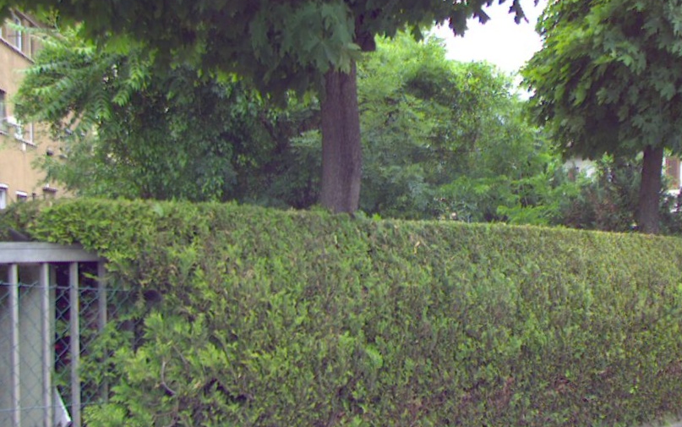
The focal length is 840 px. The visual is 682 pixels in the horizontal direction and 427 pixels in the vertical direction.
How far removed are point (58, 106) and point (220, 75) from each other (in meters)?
7.45

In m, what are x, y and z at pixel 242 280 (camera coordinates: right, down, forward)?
(-0.46, 0.30, 3.86)

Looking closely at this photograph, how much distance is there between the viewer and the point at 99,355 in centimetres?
361

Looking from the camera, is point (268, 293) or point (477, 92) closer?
point (268, 293)

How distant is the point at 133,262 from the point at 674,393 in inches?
218

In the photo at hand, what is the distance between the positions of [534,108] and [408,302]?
14.7 ft

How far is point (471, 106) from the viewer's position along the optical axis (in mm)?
12827

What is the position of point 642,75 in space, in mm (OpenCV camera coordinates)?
(2497, -1089, 7243)

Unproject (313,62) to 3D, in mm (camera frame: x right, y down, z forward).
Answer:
(-130, -669, 3941)

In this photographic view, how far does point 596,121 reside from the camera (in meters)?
8.05

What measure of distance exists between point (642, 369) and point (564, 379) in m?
1.14

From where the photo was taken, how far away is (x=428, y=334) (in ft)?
15.8

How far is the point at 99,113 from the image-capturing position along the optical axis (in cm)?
1152

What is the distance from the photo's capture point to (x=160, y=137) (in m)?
12.9

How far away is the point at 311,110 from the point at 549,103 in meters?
4.52

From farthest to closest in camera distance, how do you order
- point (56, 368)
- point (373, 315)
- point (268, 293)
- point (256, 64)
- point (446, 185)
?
point (446, 185) > point (256, 64) > point (373, 315) > point (268, 293) > point (56, 368)

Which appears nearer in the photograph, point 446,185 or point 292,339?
point 292,339

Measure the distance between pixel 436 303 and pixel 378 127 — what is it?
28.1ft

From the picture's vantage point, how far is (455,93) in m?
12.9

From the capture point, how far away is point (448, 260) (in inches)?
200

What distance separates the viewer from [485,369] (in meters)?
5.22

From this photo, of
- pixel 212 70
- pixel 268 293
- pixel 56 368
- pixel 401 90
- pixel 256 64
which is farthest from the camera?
pixel 401 90

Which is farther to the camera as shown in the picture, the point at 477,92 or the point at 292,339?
the point at 477,92
